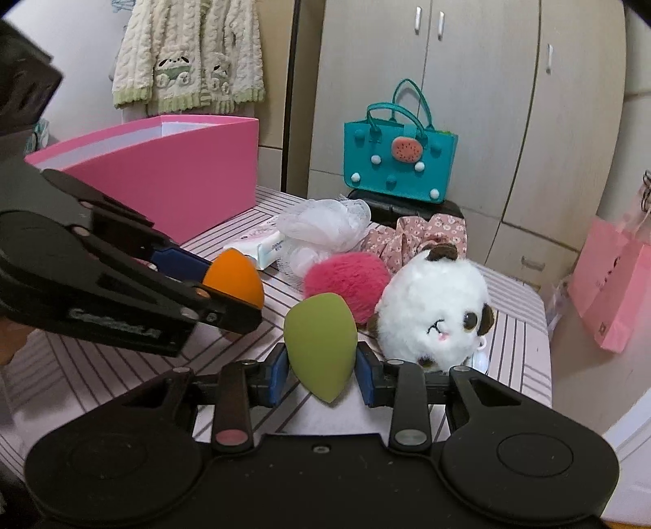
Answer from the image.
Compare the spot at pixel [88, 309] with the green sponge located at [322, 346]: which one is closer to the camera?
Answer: spot at pixel [88, 309]
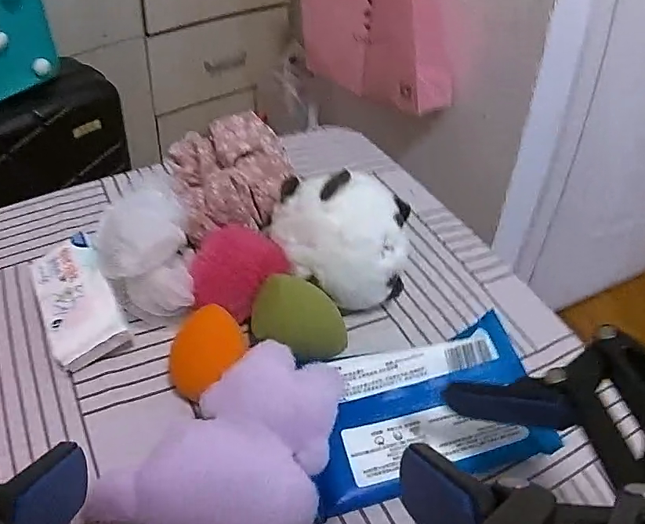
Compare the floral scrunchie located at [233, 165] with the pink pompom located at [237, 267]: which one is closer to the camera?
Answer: pink pompom
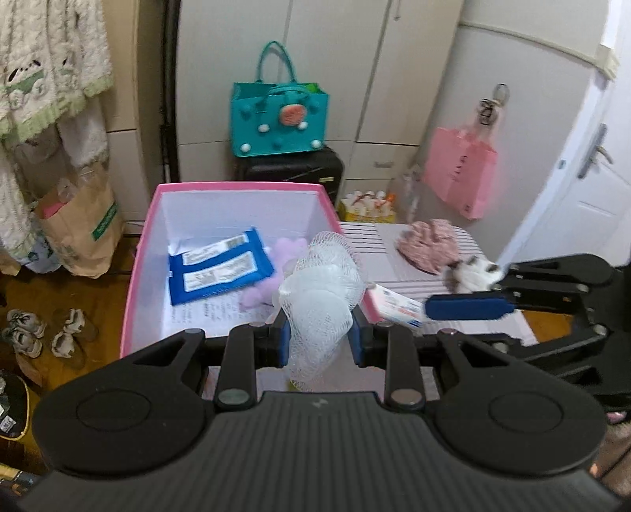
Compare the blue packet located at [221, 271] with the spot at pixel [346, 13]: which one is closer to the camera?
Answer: blue packet located at [221, 271]
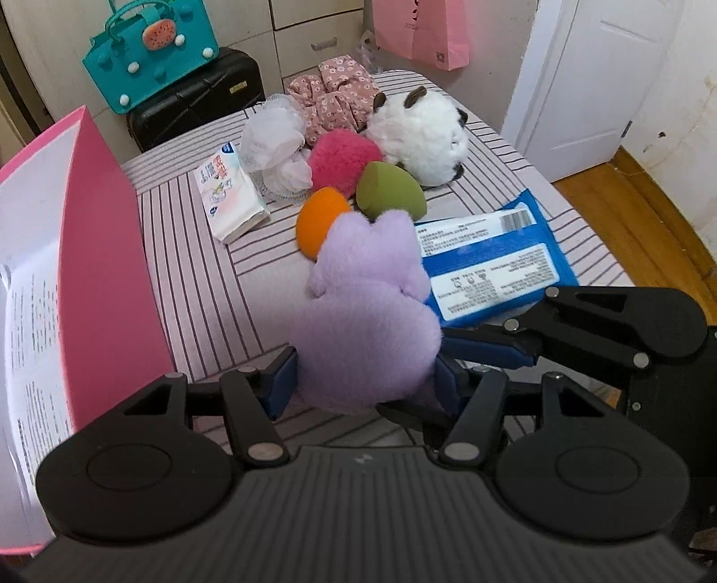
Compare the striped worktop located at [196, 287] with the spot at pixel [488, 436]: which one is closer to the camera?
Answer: spot at pixel [488, 436]
